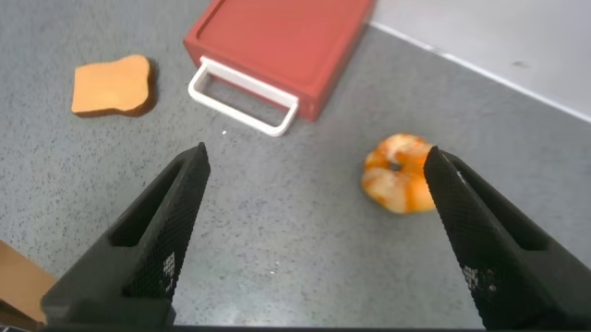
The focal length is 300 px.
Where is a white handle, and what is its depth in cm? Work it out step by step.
Pixel: (212, 67)
Edges: (193, 76), (292, 120)
Size in pixels = √((292 − 193)² + (120 − 76)²) = 108 px
Actual size ≈ 15.3 cm
Depth = focal length × actual size / size in pixels = 300 × 15.3 / 108 = 42.5 cm
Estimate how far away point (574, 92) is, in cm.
41.6
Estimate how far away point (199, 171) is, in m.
0.12
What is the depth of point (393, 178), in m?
0.38
